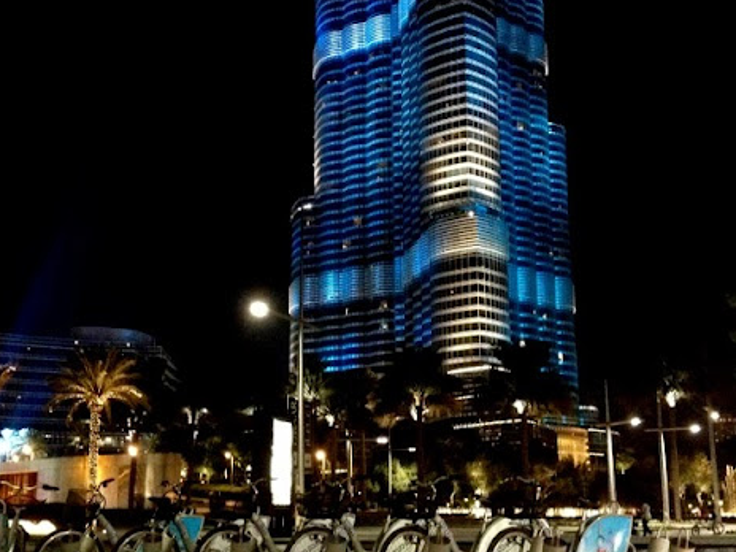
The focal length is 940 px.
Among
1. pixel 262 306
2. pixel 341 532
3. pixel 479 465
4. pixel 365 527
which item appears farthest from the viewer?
pixel 479 465

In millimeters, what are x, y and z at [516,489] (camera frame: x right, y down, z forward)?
(1741, 2509, 10971)

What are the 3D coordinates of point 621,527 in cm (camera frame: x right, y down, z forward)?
(229, 228, 847)

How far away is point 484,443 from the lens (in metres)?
69.2

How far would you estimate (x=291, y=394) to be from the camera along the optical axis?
75595mm

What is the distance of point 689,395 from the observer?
53.4m

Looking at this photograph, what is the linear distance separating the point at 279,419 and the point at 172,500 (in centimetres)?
1022

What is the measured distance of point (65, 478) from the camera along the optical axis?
2092 inches

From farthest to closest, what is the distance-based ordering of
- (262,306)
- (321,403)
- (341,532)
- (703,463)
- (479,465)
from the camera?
(321,403) → (479,465) → (703,463) → (262,306) → (341,532)

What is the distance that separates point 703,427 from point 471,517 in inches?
567

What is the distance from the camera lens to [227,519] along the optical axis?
11.0 m

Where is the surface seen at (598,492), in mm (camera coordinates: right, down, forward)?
(15281, 14356, 61942)

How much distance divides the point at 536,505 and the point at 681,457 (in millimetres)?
45363

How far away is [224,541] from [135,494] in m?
40.0

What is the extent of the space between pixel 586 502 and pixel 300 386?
10640 mm

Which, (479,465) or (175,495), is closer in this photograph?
(175,495)

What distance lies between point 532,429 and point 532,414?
1448cm

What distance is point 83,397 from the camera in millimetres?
49766

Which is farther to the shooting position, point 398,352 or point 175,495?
point 398,352

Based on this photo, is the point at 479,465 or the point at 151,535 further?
the point at 479,465

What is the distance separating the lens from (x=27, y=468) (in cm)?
5319

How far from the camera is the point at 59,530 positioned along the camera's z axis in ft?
31.9

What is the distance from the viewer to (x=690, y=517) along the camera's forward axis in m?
49.3
